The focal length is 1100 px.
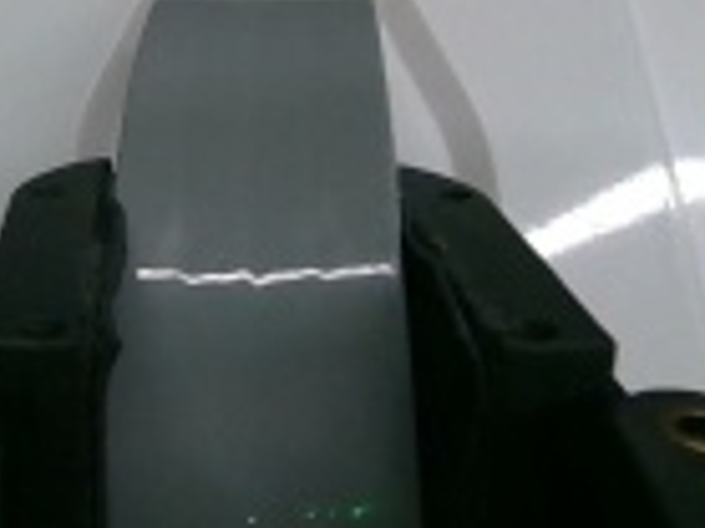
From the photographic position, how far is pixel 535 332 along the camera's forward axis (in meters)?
0.08

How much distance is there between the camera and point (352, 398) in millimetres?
90

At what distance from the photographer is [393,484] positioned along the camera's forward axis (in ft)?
0.29

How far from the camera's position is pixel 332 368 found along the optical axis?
0.09 metres

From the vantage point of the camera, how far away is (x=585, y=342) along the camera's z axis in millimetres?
83
